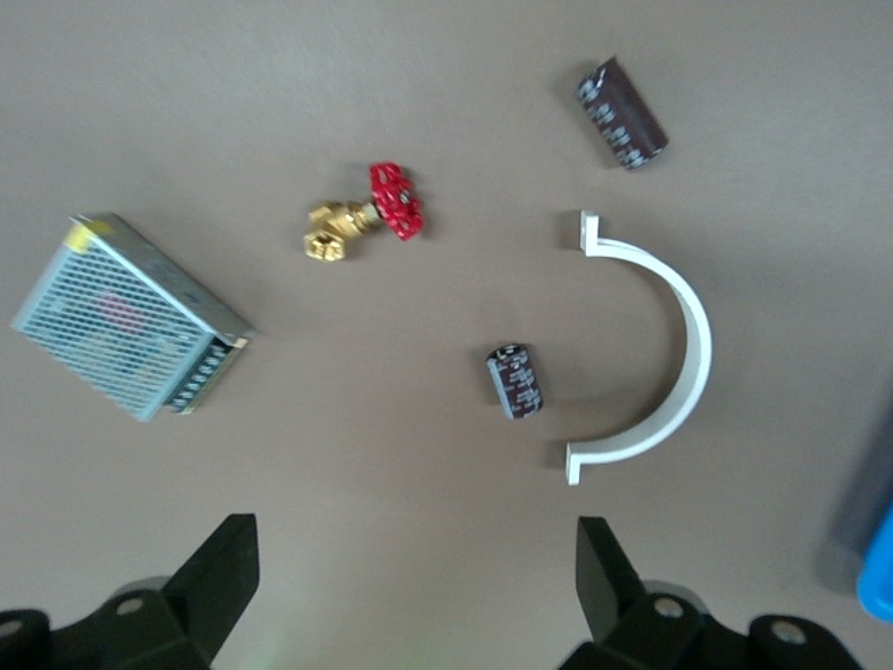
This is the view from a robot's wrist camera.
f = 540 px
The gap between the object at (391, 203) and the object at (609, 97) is 11.4 centimetres.
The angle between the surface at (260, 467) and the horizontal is 0 degrees.
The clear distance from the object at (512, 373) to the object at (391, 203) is 10.2 centimetres.
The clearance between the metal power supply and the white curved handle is 23.8 centimetres.
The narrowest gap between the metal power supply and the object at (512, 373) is 17.3 centimetres.
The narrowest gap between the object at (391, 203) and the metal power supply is 8.1 centimetres.
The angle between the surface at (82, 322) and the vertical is 82 degrees.
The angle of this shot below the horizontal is 71 degrees.
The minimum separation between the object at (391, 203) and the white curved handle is 10.1 centimetres.
